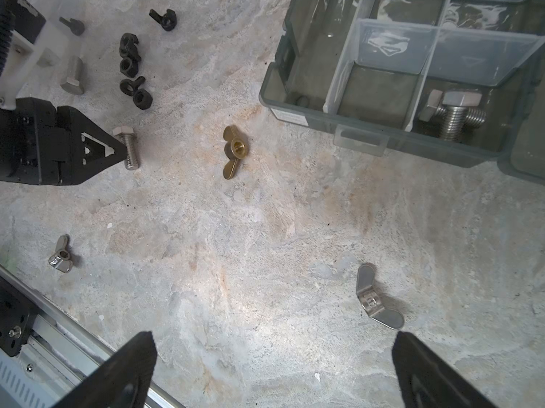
Forward distance along the tool axis, fingertips to the silver wing nut at (x=377, y=300)?
Answer:
9.4 cm.
Lateral shift needed to align the end effector with the silver wing nut at (x=377, y=300)?
Answer:
Right by 9.4 cm.
